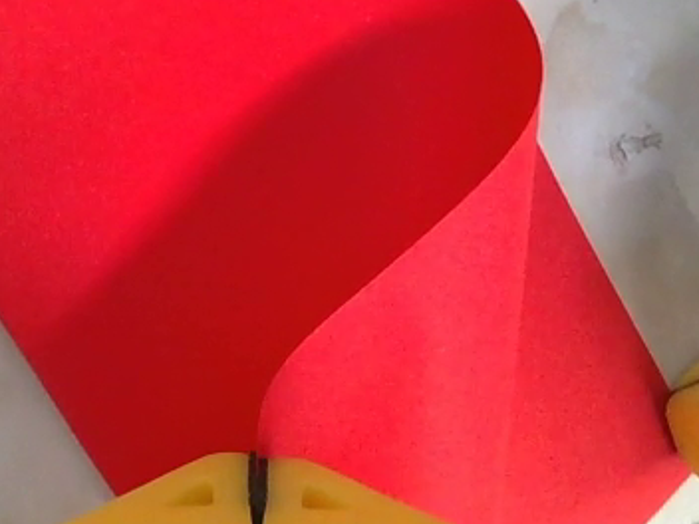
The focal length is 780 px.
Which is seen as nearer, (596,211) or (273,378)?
(273,378)

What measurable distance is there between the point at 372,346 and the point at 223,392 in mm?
25

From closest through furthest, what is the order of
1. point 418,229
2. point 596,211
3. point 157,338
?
1. point 157,338
2. point 418,229
3. point 596,211

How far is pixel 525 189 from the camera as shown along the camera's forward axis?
0.491ft

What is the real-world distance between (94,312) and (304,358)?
3.3 cm

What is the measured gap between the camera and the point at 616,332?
0.16 metres

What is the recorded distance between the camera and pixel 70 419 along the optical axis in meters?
0.11

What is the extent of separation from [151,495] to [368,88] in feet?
0.27

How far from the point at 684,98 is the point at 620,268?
0.04 m

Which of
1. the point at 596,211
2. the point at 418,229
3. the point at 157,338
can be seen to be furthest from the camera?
the point at 596,211

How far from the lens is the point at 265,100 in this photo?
0.13 meters

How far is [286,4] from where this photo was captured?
130 mm

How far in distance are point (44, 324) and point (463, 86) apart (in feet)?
0.28

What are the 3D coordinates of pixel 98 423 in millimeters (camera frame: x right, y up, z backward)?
(-37, -24, -113)

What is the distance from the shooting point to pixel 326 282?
0.429 feet

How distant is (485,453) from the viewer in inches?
5.54

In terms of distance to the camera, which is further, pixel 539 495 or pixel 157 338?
pixel 539 495

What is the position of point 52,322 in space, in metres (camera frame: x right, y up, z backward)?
(-0.043, -0.009, -0.110)

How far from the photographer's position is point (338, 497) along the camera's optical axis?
8.2cm

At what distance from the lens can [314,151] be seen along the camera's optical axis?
131 mm

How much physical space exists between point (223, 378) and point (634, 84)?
104 mm

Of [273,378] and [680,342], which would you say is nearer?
[273,378]

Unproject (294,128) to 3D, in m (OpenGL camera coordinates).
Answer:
(-0.009, 0.022, -0.129)
